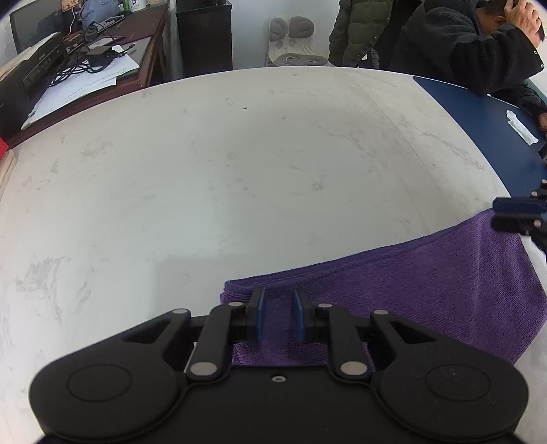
[INFO] more distant: the spot at (x=241, y=321) or the spot at (x=207, y=208): The spot at (x=207, y=208).
[INFO] Euclidean distance the spot at (x=159, y=223) to the spot at (x=292, y=37): 1802 mm.
[INFO] the spot at (x=159, y=223) depth estimate: 193 mm.
